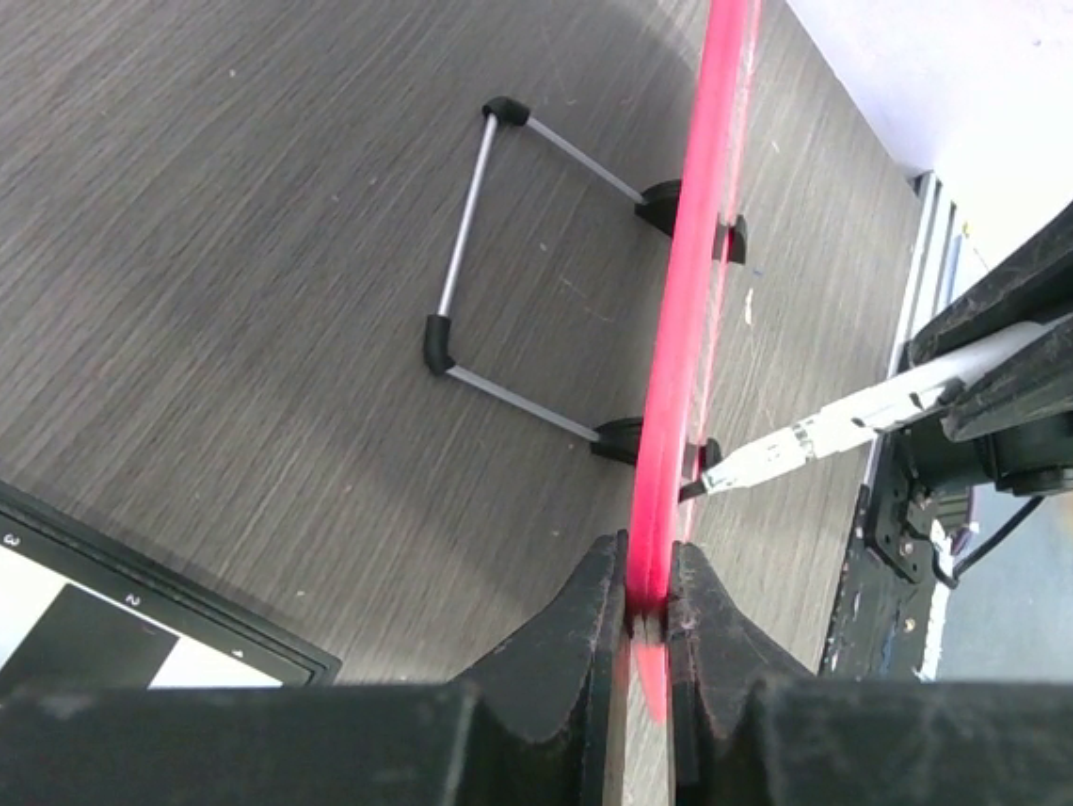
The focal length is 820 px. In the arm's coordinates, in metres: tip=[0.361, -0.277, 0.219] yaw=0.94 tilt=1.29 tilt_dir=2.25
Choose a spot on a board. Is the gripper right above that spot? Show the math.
Board: pixel (10, 603)
Spot straight below the gripper: (290, 633)
Gap right in the picture ≈ -0.078 m
Gap up in the picture ≈ 0.002 m
Picture right, in the arm's axes = (cos(yaw), sin(yaw)) = (cos(0.94), sin(0.94)) = (0.590, 0.808)
Picture up, in the arm's axes = (-sin(yaw), cos(yaw)) = (-0.808, 0.590)
Move = gap right × picture right + gap up × picture up = -0.078 × (0.590, 0.808) + 0.002 × (-0.808, 0.590) = (-0.048, -0.062) m
New position = tip + move = (0.361, -0.277) + (-0.048, -0.062) = (0.313, -0.339) m
Length of the move = √((-0.048)² + (-0.062)²) = 0.078 m
Lined up (within 0.02 m)? 0.078 ≥ 0.02, so no
